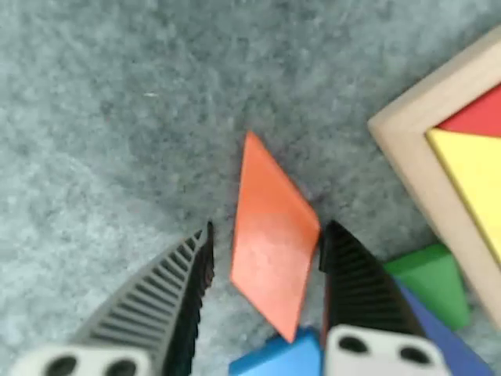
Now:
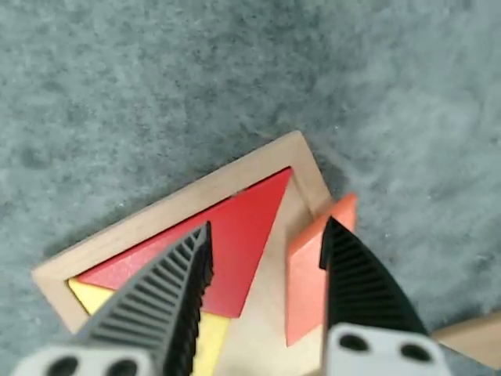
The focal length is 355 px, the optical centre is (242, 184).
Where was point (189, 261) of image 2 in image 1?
on the gripper
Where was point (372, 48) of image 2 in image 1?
out of view
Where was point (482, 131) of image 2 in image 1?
out of view
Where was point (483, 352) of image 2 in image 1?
out of view
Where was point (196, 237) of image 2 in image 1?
on the gripper
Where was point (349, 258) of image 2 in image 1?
on the gripper
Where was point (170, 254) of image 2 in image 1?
on the gripper
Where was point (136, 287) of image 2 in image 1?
on the gripper
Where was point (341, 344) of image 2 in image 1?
on the gripper
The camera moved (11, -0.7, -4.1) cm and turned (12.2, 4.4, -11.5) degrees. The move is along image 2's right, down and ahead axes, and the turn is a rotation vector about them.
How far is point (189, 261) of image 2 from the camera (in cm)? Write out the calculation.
In image 1: it moves with the camera, so can't triangulate
Depth by eye ≈ 10.2 cm
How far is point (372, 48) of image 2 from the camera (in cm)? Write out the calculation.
In image 1: out of view, so can't triangulate
Depth by eye ≈ 12.5 cm
